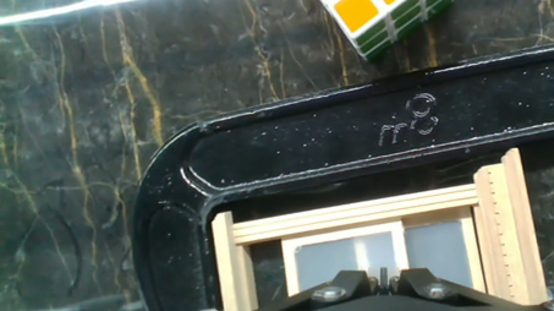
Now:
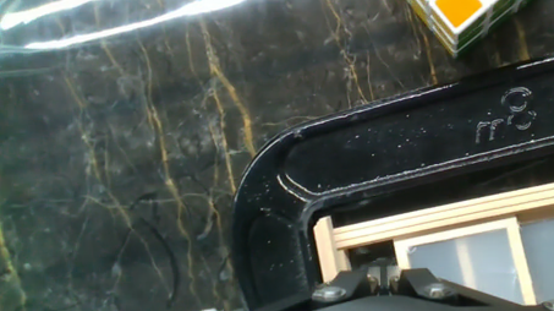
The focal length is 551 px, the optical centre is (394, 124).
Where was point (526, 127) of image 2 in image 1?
[427, 133]
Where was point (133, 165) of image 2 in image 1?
[42, 151]
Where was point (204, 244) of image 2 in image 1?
[109, 233]
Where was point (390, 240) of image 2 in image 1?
[282, 238]
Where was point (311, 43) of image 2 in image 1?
[225, 38]
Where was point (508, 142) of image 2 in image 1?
[409, 146]
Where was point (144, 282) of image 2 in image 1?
[47, 267]
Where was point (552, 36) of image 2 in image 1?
[459, 45]
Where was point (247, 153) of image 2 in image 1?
[155, 145]
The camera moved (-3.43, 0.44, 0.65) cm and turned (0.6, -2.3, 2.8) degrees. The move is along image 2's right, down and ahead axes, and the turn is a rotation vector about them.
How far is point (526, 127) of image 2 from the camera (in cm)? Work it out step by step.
Match in image 1: (427, 133)
Lens distortion: small
With the camera's turn undone = (427, 133) rotated by (-0.6, 2.3, -2.8) degrees = (450, 137)
Shift in x = 450 - 526 = -76 px
Pixels from centre = 450 - 394 = 56 px
Depth = (focal length * move right - pixels from centre * move ahead) / shift = (551 * (-3.43) - 56 * 0.65) / (-76) = (-1889.93 - 36.4) / (-76) = -1926.33 / (-76) = 25.3 cm
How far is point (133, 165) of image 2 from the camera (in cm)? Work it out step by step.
Match in image 1: (42, 151)
Lens distortion: small
With the camera's turn undone = (42, 151) rotated by (-0.6, 2.3, -2.8) degrees = (74, 172)
Shift in x = 74 - 133 = -59 px
Pixels from centre = 74 - 394 = -320 px
Depth = (focal length * move right - pixels from centre * move ahead) / shift = (551 * (-3.43) - (-320) * 0.65) / (-59) = (-1889.93 - (-208)) / (-59) = -1681.93 / (-59) = 28.5 cm
